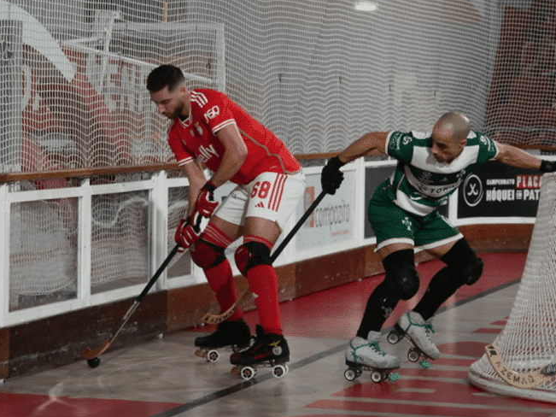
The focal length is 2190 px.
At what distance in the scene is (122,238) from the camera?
13.8 m

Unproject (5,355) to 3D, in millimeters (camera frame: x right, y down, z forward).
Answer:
(-1426, 771, 11469)

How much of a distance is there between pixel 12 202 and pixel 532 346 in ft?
9.41

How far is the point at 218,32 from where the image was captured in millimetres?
16016

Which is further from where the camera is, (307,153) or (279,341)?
(307,153)

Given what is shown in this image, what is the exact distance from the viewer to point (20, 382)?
37.3ft

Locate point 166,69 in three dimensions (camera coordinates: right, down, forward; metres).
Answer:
(-0.58, -0.72, 11.39)

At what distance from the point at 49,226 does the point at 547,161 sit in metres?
2.88

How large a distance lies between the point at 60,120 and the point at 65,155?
0.21 m

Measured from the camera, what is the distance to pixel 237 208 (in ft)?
40.6

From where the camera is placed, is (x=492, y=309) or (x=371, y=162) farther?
(x=371, y=162)

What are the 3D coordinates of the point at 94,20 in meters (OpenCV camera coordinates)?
(-1.13, -1.16, 13.45)

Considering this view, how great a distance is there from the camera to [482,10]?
25.2 metres

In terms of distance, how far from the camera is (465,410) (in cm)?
1022

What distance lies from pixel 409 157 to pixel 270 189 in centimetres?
93

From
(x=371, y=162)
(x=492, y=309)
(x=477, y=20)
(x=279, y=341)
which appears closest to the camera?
(x=279, y=341)

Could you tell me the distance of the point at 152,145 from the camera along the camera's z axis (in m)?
14.5

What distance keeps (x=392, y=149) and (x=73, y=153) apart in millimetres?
2522

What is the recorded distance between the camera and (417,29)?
74.0 feet

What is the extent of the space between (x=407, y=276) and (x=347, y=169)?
830cm

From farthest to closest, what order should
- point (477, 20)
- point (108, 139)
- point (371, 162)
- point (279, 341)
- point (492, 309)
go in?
point (477, 20), point (371, 162), point (492, 309), point (108, 139), point (279, 341)

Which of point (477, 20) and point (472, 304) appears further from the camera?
point (477, 20)

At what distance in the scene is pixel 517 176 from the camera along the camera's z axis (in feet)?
81.1
